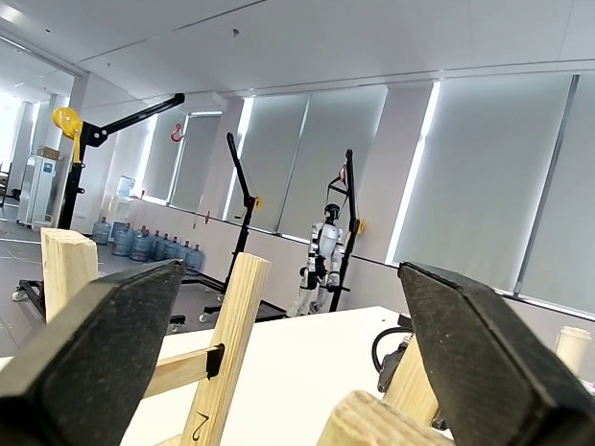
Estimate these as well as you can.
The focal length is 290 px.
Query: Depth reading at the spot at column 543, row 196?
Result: 2173 mm
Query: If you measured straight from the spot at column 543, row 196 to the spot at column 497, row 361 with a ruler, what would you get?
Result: 2770 mm
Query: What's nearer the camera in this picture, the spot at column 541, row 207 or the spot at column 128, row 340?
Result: The spot at column 128, row 340
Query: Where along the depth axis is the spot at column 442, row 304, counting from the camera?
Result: 72 mm
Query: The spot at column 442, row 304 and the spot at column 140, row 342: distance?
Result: 78 mm
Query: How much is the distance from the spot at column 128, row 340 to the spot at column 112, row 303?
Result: 12 mm
